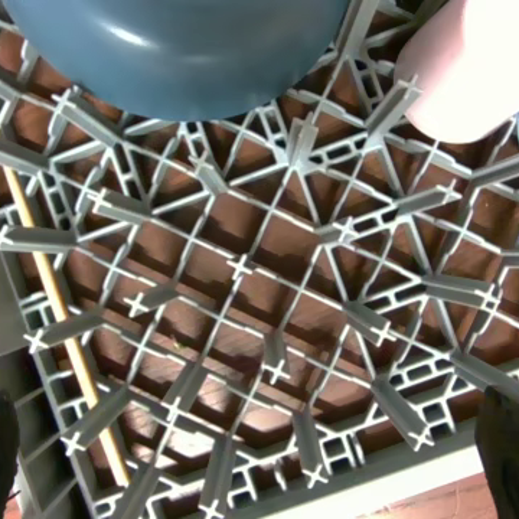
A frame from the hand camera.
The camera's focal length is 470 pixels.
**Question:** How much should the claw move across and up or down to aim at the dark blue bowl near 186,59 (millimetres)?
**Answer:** 32 mm to the left, then 64 mm up

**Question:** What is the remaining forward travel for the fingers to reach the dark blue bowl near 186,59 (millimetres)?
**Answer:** Approx. 170 mm

